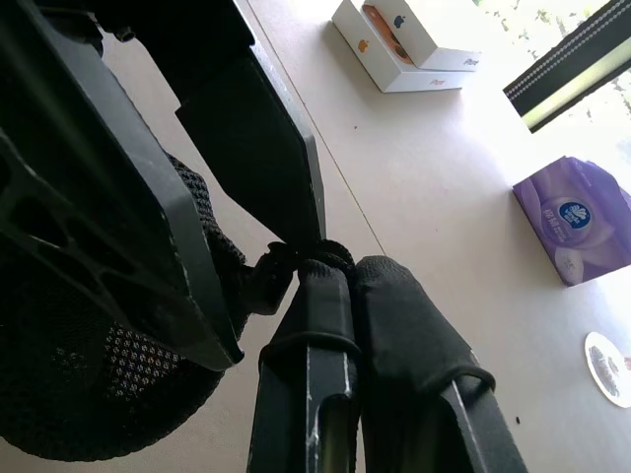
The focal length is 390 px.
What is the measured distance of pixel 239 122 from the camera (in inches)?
3.71

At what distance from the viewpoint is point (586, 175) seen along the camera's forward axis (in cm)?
36.7

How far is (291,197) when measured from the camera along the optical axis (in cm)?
10.1

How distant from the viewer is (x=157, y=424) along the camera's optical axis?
0.107 metres

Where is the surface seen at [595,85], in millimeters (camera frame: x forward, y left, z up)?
(722, -525, 284)

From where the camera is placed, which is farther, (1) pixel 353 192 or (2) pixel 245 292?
(1) pixel 353 192

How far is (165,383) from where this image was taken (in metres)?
0.109

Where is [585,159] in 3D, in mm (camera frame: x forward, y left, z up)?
(381, -267, 77)

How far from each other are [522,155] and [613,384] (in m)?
0.275

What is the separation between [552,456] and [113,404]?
291 mm

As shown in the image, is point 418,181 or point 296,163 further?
point 418,181

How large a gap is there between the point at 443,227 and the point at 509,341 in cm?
10.1

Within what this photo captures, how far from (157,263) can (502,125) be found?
536mm

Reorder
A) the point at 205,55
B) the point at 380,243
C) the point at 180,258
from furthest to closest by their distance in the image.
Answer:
the point at 380,243, the point at 205,55, the point at 180,258

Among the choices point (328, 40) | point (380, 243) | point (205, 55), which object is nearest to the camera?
point (205, 55)

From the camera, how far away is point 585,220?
1.194 ft

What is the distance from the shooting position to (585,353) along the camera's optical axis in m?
0.351

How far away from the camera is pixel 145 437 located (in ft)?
0.344

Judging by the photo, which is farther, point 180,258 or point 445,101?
point 445,101

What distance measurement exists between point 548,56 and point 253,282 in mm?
754

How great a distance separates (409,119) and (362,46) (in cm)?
8.0

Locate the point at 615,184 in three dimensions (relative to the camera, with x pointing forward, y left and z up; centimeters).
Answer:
(36.0, -28.1, 4.9)

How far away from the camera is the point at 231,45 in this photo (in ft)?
0.287
